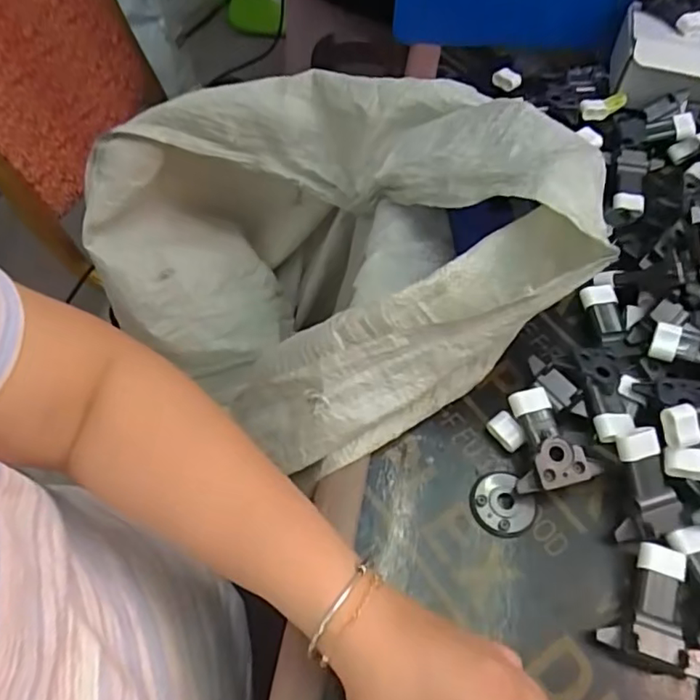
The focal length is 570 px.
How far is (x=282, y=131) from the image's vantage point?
56.7 cm

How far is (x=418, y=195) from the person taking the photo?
46.4cm

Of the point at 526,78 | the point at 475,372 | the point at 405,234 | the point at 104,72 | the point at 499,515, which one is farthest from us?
the point at 104,72

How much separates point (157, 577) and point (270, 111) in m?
0.425

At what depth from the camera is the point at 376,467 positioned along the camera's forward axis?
1.270 ft

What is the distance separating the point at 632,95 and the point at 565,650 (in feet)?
1.666

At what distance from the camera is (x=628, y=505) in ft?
1.192

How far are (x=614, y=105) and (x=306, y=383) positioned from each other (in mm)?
434

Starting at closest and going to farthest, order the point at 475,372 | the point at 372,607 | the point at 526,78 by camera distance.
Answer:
the point at 372,607 → the point at 475,372 → the point at 526,78

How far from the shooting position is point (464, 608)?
0.345 m

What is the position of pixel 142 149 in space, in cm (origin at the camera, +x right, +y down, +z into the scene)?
(-20.9, -20.3, 57.9)

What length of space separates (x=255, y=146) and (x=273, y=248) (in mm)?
169

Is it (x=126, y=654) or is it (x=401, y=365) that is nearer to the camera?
(x=126, y=654)

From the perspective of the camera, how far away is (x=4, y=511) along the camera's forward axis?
268mm

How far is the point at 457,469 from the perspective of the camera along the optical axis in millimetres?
388

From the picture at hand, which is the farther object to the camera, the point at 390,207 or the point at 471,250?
the point at 390,207

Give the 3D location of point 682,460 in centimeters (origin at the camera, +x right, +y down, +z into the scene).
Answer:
(20.5, 6.8, 35.3)

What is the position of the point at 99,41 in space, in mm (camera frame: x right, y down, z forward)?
(-356, -440, 817)

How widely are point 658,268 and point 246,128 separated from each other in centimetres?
39.9

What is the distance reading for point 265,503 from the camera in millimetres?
297

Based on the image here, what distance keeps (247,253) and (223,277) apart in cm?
4.6

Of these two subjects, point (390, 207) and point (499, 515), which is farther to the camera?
point (390, 207)

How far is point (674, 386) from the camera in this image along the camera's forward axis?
381mm
